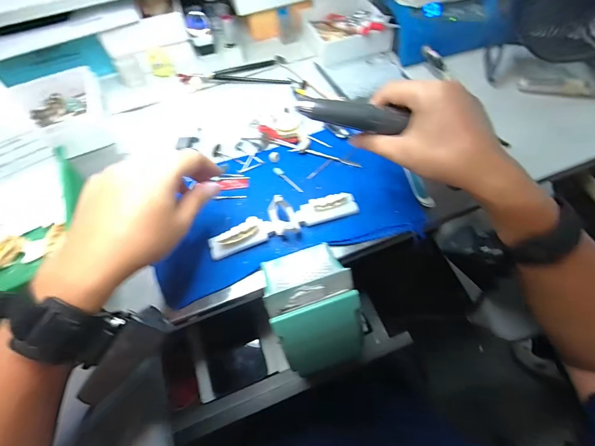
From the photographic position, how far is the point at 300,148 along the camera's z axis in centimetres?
40.1

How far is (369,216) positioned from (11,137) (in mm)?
409

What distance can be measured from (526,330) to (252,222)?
0.30 metres

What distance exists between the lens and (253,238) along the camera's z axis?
13.45 inches

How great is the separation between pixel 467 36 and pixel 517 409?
1036 millimetres

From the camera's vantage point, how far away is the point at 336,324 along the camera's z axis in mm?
263

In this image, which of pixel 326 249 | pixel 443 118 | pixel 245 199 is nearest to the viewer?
pixel 443 118

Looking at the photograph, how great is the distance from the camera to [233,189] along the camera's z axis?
387 millimetres

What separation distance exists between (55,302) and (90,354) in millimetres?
48

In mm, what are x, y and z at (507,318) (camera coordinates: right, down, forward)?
(220, 100, 312)

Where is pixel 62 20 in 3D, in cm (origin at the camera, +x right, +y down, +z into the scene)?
(-34.5, -29.8, 44.2)

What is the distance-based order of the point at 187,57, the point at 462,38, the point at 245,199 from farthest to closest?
the point at 187,57
the point at 462,38
the point at 245,199

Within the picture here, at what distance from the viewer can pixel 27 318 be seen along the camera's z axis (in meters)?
0.19

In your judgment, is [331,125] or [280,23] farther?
[280,23]

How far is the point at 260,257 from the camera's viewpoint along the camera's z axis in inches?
13.36

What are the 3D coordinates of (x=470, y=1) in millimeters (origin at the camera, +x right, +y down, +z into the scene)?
(268, -343, 451)

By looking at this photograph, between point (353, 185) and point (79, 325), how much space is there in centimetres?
29.8

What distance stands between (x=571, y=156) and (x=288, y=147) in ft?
1.22

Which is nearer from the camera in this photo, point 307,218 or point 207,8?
point 307,218

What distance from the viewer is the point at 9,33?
0.43 metres

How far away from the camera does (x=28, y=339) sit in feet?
0.63

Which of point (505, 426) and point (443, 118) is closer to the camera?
point (443, 118)

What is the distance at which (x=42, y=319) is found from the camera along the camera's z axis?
0.637 feet
